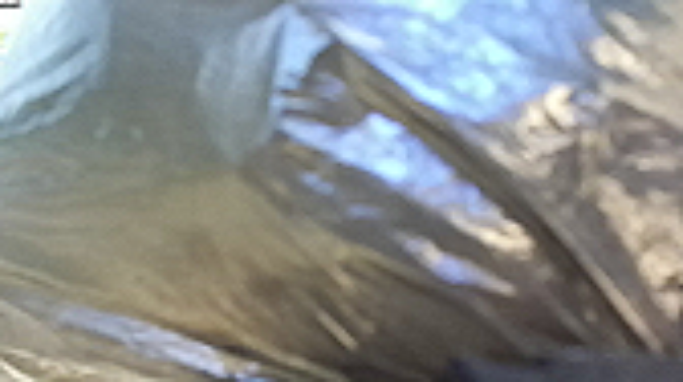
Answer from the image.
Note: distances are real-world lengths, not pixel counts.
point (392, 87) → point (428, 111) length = 1.5 centimeters
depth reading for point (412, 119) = 12.4 centimeters
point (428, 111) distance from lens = 12.2 centimeters
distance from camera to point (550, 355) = 12.3 centimeters
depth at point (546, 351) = 12.4 centimeters
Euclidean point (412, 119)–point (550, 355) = 9.2 centimeters
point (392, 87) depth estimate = 12.4 centimeters
